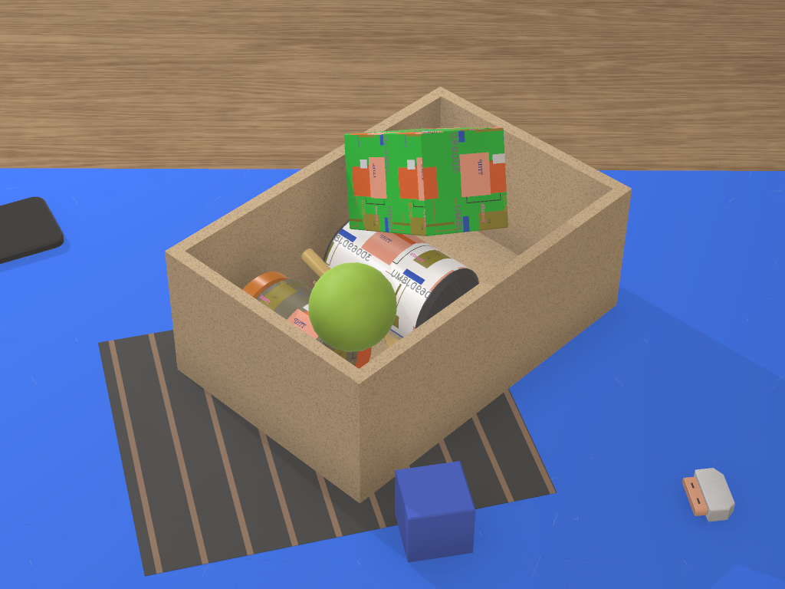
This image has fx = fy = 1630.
<question>Please report the distance between the lens and the plug located at <709, 495>.</question>
<answer>1.17 meters</answer>
<question>How far away does the box located at <427, 180> sit from the point where this was shot?</question>
<answer>1.18 meters</answer>
<question>I'd like the distance from the camera to the block located at <434, 511>.</question>
<answer>1.11 meters</answer>
<question>Based on this photo, what's the distance between the surface at <73, 577> and the box located at <427, 180>?</question>
<answer>0.37 meters</answer>
<question>the depth at the surface at <73, 577>?</question>
<answer>1.12 meters</answer>
<question>I'd like the distance from the camera to the surface at <476, 284>.</question>
<answer>1.28 meters</answer>
